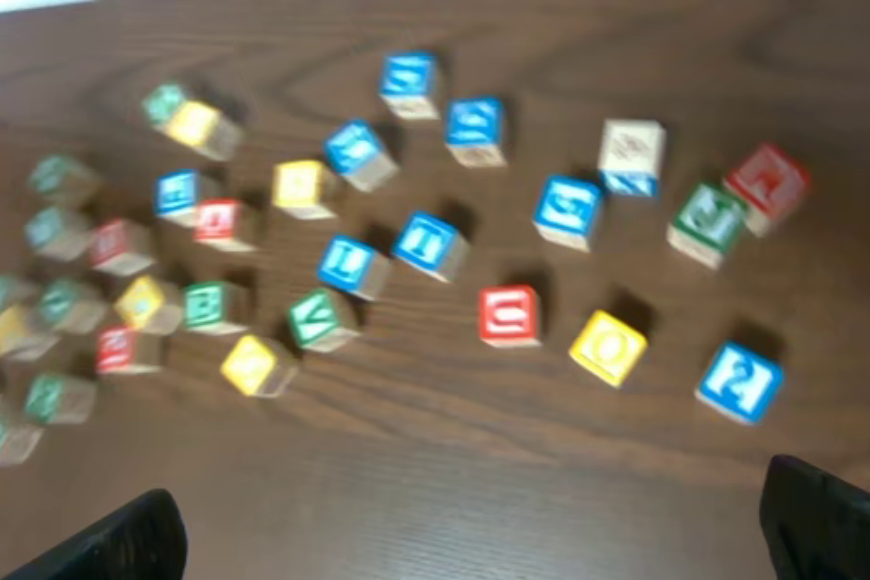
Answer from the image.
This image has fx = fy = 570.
From the camera's view, would pushing the green-framed cube at column 218, row 308 on its left side make it slide toward the yellow block at column 609, row 345?
=> yes
To find the green cube at column 324, row 324 in the image after spotting the yellow block at column 609, row 345, should I look left or right?
=> left
